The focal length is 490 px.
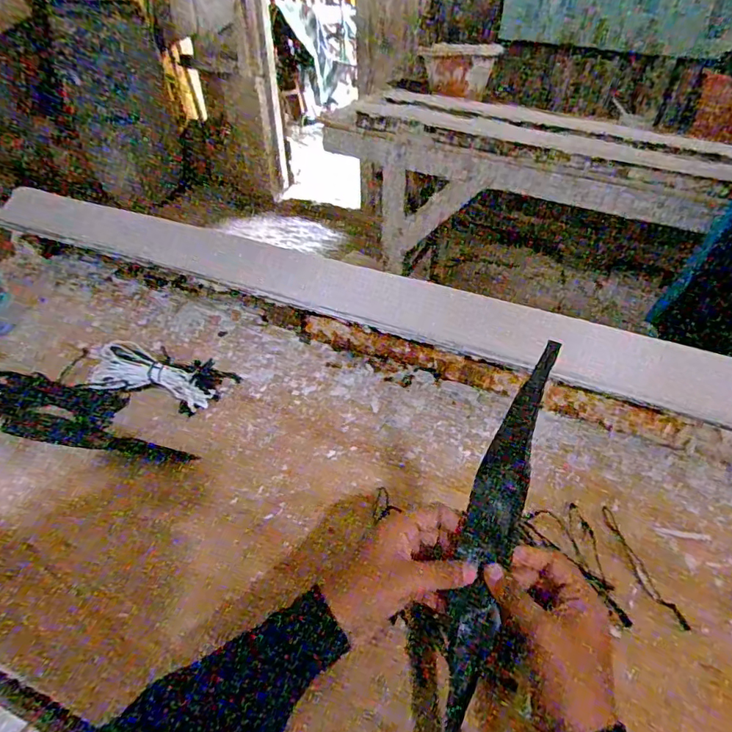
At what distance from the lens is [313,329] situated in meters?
0.674

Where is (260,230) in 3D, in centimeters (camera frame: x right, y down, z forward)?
(-57.2, -73.8, 271.2)

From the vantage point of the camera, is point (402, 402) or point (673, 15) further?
point (673, 15)

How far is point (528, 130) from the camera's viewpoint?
136.0 centimetres

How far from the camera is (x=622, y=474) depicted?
51.1 centimetres

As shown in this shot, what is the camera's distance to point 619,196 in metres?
1.244

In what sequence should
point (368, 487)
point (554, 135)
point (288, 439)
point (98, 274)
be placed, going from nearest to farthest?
point (368, 487), point (288, 439), point (98, 274), point (554, 135)

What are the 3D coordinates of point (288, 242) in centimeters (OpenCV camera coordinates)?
(-40.9, -65.1, 262.6)

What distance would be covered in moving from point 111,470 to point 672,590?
547 mm

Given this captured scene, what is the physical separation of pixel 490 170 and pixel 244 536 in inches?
49.76

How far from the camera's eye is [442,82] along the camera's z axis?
1.572 meters

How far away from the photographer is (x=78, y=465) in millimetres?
524

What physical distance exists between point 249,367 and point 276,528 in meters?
0.234

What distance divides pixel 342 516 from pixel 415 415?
0.516 ft

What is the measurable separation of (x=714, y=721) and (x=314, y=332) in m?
0.555

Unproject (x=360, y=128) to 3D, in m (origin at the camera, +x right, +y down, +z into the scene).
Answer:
(-0.014, -0.703, 1.462)

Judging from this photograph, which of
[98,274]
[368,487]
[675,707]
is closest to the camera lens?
[675,707]

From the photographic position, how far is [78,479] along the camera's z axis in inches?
20.15

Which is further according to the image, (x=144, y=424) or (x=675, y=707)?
(x=144, y=424)

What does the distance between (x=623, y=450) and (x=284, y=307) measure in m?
0.458

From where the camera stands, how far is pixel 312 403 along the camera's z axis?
59.2 cm

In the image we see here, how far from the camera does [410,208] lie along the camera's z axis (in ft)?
5.040

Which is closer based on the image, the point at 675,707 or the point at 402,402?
the point at 675,707
